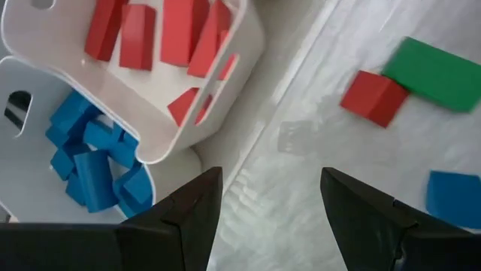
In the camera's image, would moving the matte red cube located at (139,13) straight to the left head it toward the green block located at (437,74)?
No.
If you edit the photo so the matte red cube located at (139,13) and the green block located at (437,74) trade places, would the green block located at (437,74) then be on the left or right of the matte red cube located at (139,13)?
Left.
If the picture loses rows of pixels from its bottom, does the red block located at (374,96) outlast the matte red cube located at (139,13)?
No.
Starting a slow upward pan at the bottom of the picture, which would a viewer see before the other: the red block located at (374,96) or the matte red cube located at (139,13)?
The red block.
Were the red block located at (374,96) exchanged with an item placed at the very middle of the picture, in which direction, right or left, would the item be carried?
Right.
